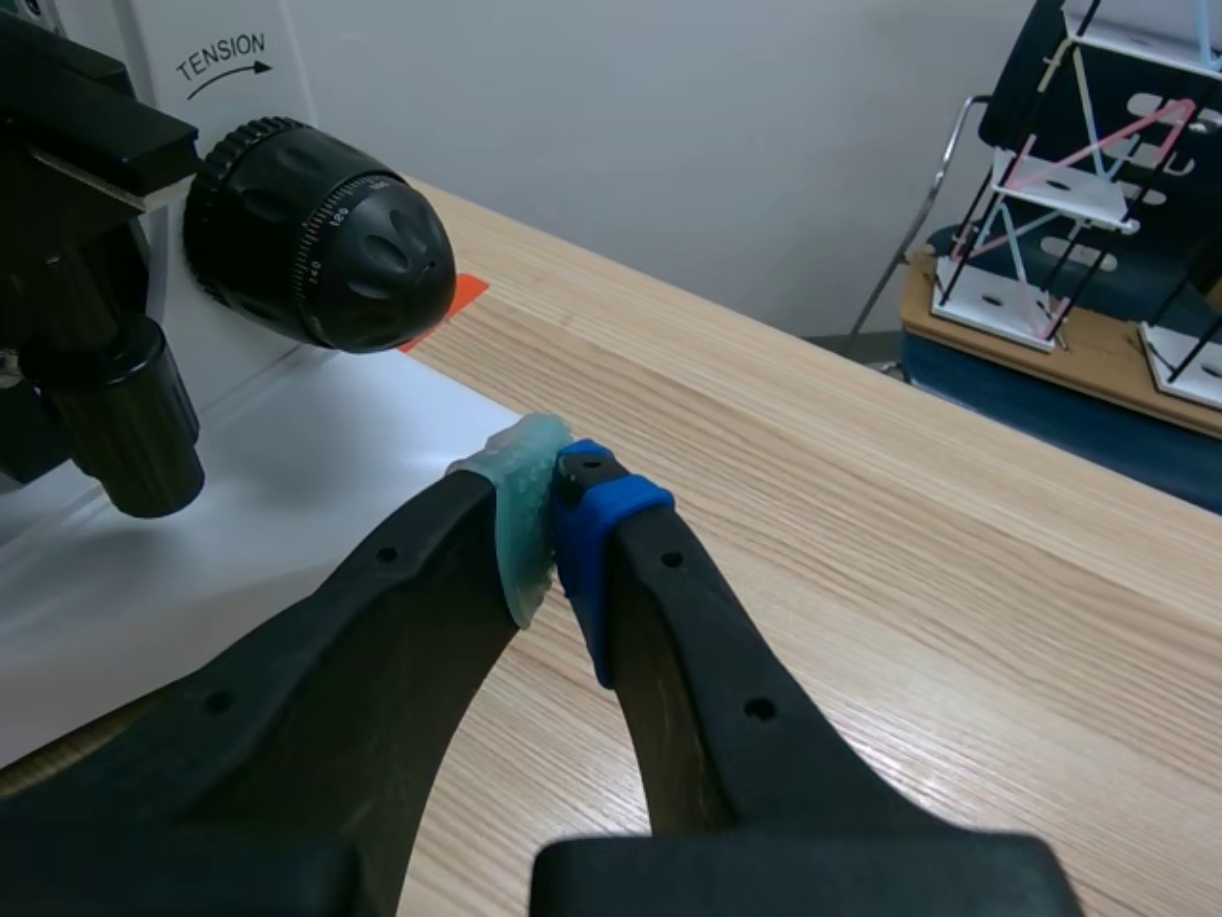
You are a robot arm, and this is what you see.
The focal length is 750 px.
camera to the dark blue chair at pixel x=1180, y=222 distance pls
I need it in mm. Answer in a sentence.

I'd estimate 1046 mm.

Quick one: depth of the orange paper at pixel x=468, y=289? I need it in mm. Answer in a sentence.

It's roughly 417 mm from the lens.

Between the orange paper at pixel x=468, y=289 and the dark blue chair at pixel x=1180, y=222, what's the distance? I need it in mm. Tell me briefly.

Roughly 1106 mm.

